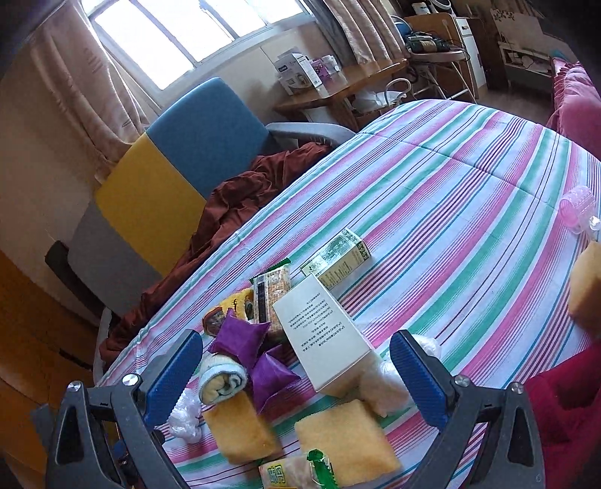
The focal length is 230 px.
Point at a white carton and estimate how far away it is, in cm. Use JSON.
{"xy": [332, 350], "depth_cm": 15.7}
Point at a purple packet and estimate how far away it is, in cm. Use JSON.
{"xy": [239, 338], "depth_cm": 21.6}
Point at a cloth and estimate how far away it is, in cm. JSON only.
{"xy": [245, 194], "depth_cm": 57.5}
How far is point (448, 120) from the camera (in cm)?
30.7
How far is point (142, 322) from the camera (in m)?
0.453
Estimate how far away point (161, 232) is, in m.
0.828
